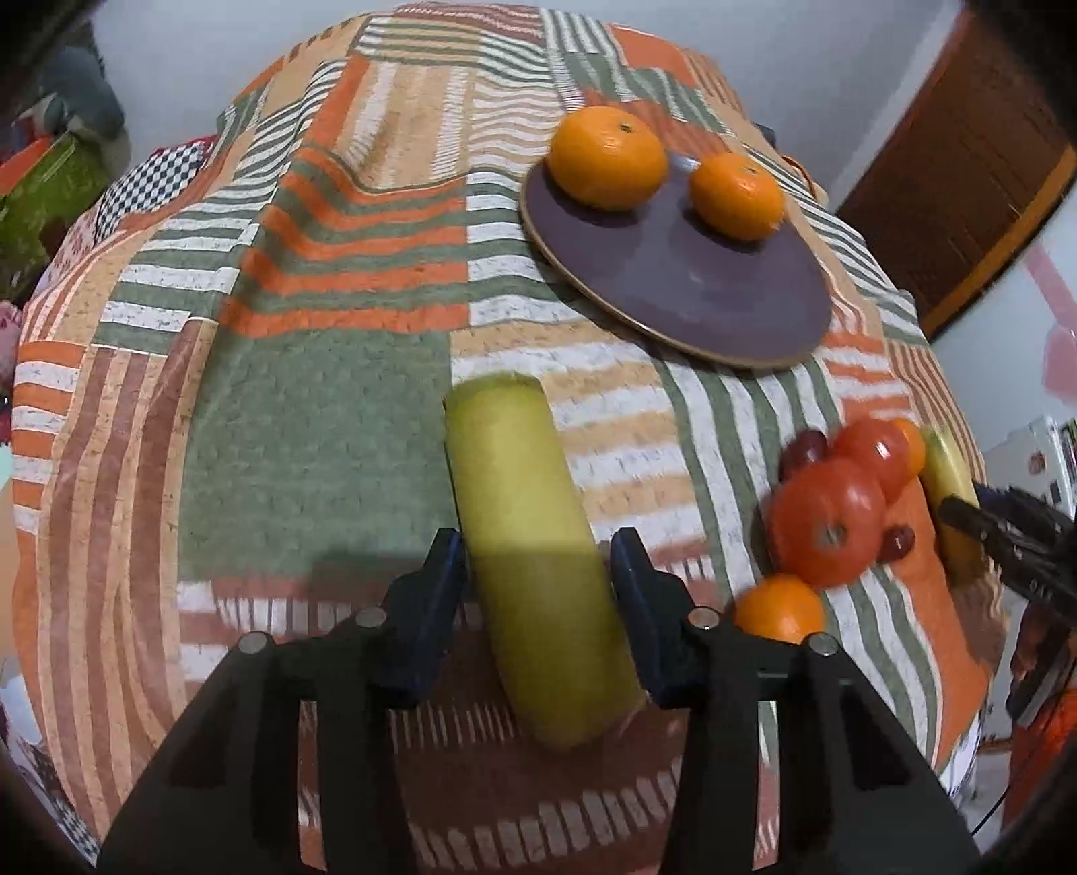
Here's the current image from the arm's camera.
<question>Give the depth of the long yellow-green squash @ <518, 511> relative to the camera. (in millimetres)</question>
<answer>Around 114 millimetres</answer>
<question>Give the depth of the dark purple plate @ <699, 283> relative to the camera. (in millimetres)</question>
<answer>Around 195 millimetres</answer>
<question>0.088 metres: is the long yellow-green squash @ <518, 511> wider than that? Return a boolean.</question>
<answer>False</answer>
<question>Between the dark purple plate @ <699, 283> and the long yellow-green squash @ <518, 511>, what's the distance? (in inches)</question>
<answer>Around 6.2 inches</answer>
